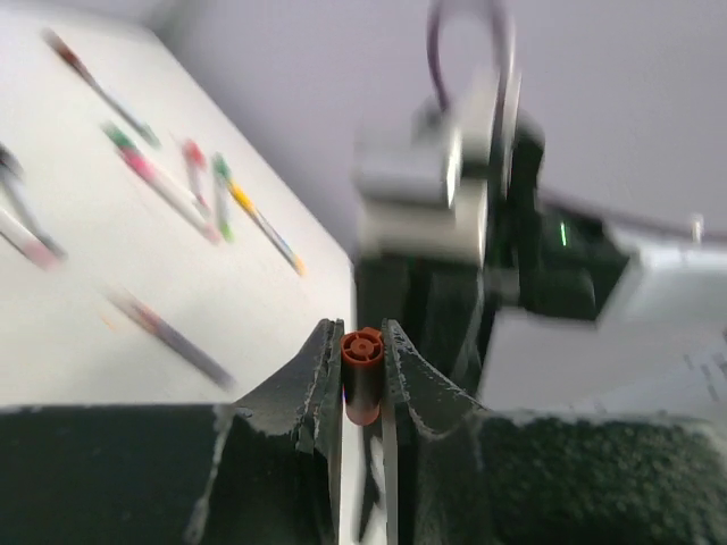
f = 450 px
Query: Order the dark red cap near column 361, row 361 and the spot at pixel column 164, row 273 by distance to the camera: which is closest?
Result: dark red cap near column 361, row 361
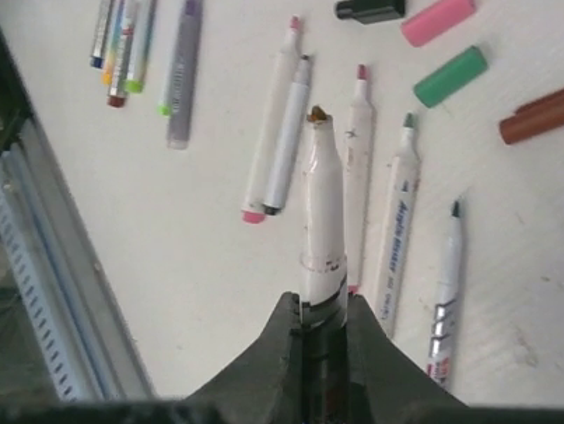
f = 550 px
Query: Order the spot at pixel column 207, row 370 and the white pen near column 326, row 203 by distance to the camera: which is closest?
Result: white pen near column 326, row 203
